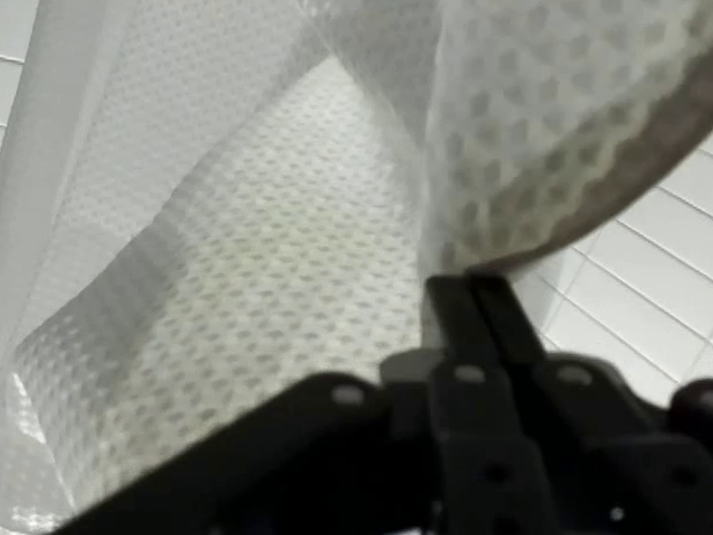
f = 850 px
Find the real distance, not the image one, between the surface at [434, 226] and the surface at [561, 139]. I get 0.030 m.
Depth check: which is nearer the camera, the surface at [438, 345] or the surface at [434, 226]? The surface at [438, 345], I think.
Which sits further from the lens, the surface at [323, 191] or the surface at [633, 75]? The surface at [323, 191] sits farther back.
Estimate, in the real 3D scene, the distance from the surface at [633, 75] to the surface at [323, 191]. 0.088 m or so.
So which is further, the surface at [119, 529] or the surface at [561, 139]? That would be the surface at [561, 139].
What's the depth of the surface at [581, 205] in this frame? The camera is 0.160 m from the surface at [581, 205].
